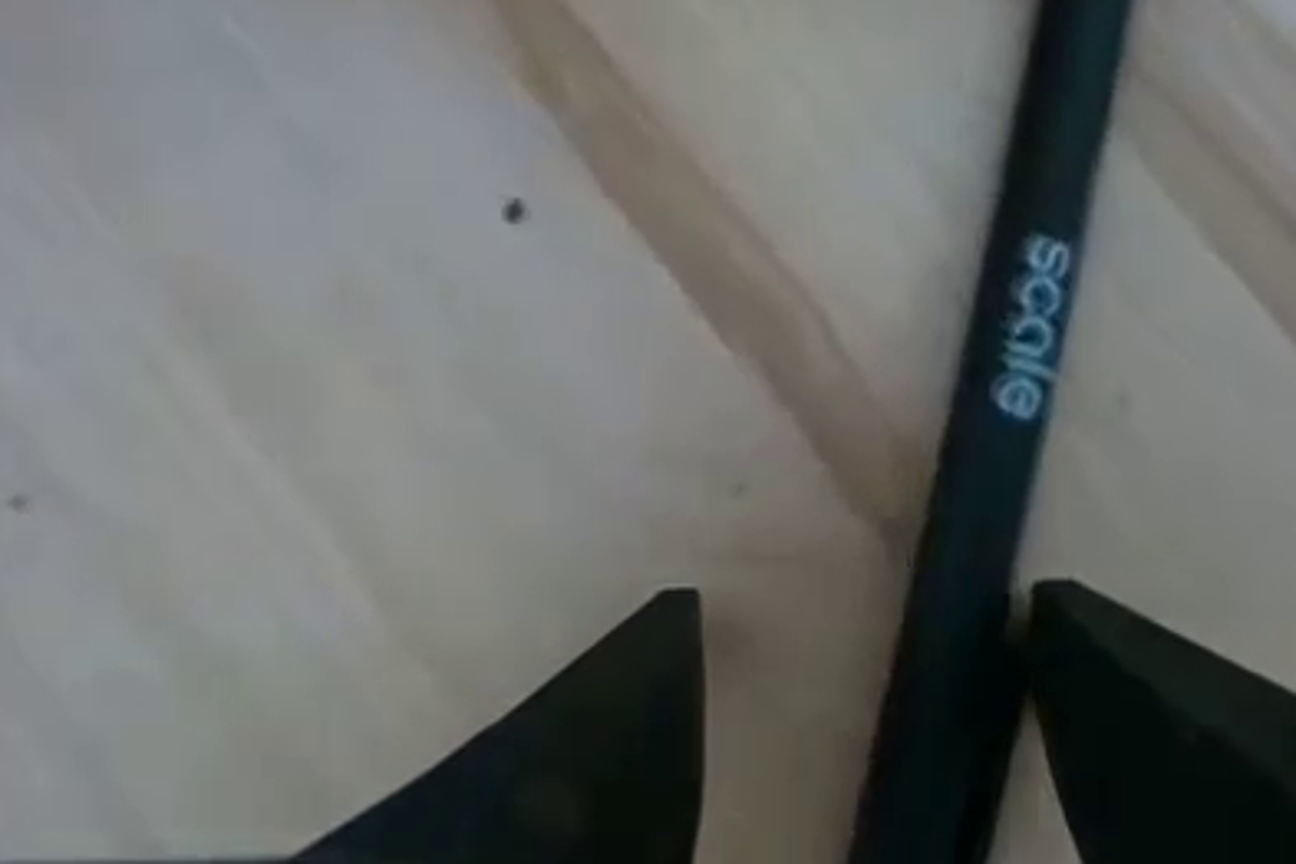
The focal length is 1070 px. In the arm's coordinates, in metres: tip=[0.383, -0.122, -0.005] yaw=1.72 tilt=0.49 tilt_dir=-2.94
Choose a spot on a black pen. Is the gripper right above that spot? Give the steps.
Black pen: pixel (997, 456)
Spot straight below the gripper: (858, 617)
Offset right in the picture ≈ 0.014 m
Offset up in the picture ≈ 0.016 m
Picture right, in the arm's axes = (cos(yaw), sin(yaw)) = (cos(1.72), sin(1.72)) = (-0.149, 0.989)
Picture up, in the arm's axes = (-sin(yaw), cos(yaw)) = (-0.989, -0.149)
Move = offset right × picture right + offset up × picture up = 0.014 × (-0.149, 0.989) + 0.016 × (-0.989, -0.149) = (-0.018, 0.011) m
Target = tip + move = (0.383, -0.122) + (-0.018, 0.011) = (0.365, -0.111) m
Distance to move = √((-0.018)² + 0.011²) = 0.021 m
Lined up (within 0.02 m)? 0.021 ≥ 0.02, so no
